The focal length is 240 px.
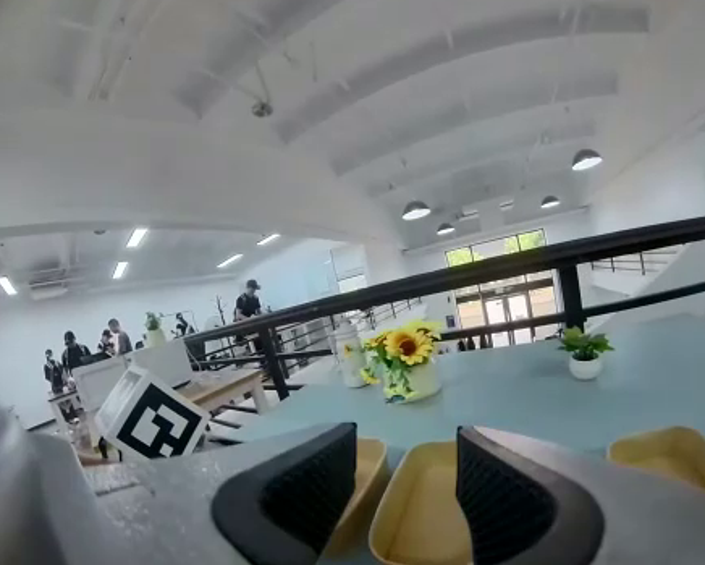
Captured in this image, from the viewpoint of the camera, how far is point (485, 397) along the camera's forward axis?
38.6 centimetres

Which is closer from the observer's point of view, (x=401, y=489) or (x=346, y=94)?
(x=401, y=489)

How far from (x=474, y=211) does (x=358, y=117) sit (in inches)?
146.73

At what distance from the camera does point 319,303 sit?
1.072 m

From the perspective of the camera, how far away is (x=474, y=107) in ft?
10.410

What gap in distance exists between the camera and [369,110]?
10.984 ft

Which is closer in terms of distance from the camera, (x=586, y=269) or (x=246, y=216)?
(x=246, y=216)

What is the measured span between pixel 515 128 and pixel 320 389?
16.421 ft

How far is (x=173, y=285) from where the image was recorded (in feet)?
16.844

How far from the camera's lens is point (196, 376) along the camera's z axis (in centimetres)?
138.3

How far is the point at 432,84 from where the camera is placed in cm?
287.5

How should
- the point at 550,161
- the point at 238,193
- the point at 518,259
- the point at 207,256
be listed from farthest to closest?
the point at 207,256, the point at 550,161, the point at 238,193, the point at 518,259

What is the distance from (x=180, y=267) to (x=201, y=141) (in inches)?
133.93

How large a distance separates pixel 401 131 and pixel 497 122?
164.4 centimetres

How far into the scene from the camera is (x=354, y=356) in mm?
632

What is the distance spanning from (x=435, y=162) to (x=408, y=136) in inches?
36.59

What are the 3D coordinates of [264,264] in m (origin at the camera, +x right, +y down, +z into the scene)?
(-2.325, -0.483, 6.521)

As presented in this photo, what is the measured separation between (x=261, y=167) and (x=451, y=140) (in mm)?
3217

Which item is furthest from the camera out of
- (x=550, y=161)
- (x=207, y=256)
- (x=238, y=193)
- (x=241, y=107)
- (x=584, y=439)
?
(x=207, y=256)

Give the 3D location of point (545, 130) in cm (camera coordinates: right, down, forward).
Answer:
(330.7, -289.9, 325.4)

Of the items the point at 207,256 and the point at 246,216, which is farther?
the point at 207,256

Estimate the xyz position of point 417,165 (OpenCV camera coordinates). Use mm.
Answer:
(1227, -2349, 4585)

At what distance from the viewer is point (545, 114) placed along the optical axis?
2932mm
